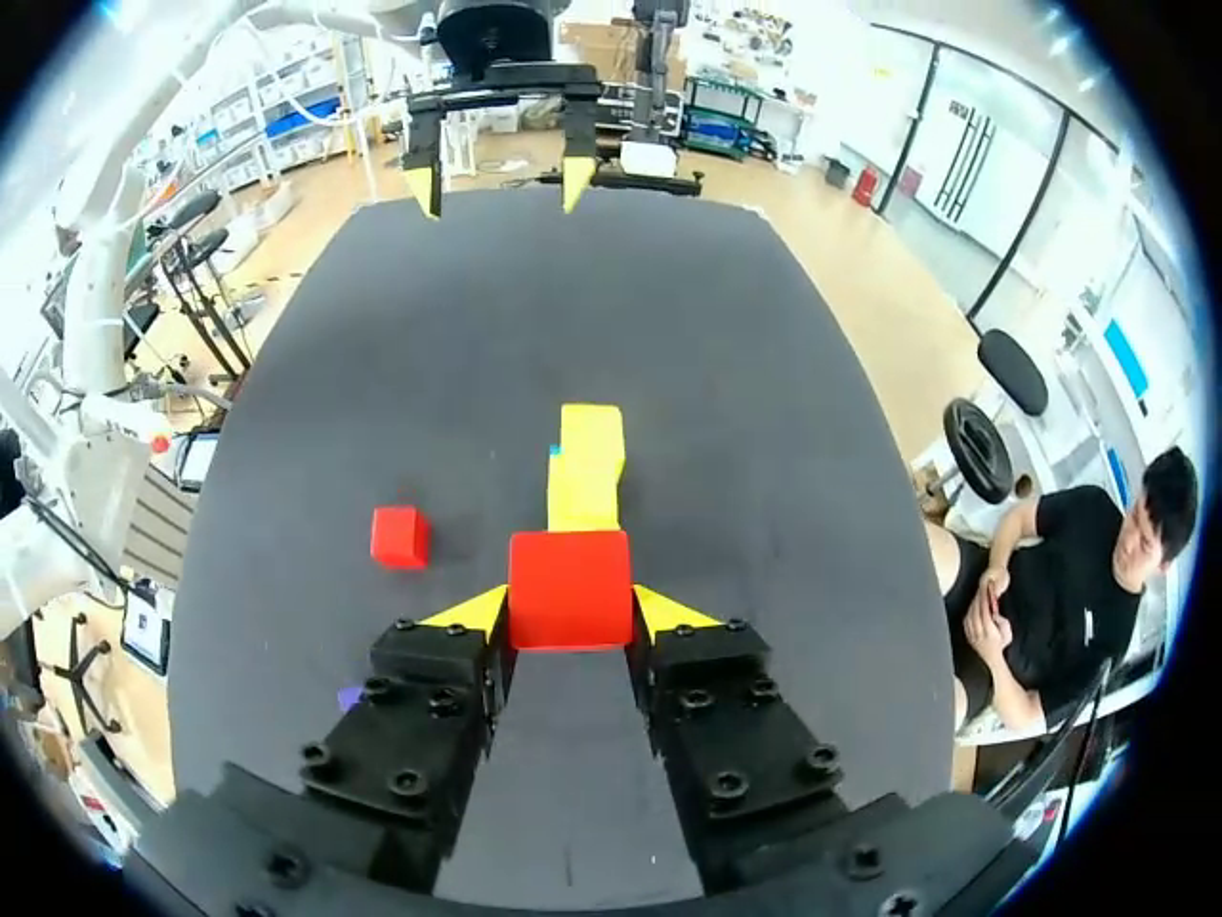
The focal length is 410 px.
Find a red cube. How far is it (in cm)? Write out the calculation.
Position in the image: (569, 577)
Edge pixels: (509, 592), (631, 589)
Span in the image = √((631 - 509)² + (592 - 589)²) = 122 px
True span ≈ 3.1 cm
Depth = focal length × true span / span in the image = 410 × 3.1 / 122 = 10.4 cm
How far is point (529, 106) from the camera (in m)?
2.71
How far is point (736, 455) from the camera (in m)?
0.30
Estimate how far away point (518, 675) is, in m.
0.21
